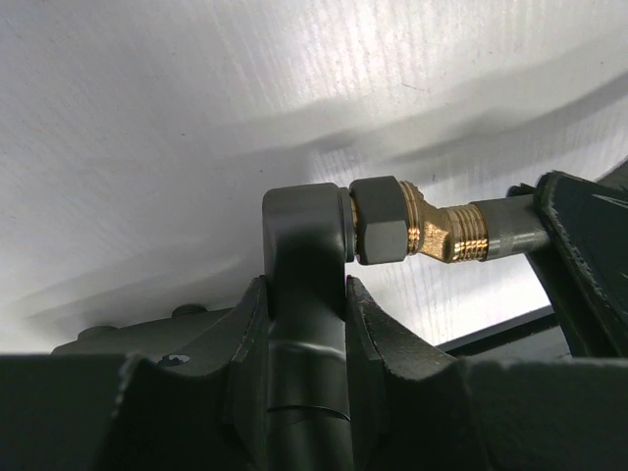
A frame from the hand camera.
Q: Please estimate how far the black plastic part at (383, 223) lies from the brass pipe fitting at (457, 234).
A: 1.1in.
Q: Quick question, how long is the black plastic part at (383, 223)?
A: 1.0in.
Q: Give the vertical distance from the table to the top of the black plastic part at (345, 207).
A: 1.7in.
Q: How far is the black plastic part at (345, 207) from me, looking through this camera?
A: 4.7in.
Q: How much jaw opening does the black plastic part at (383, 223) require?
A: 0.6in.
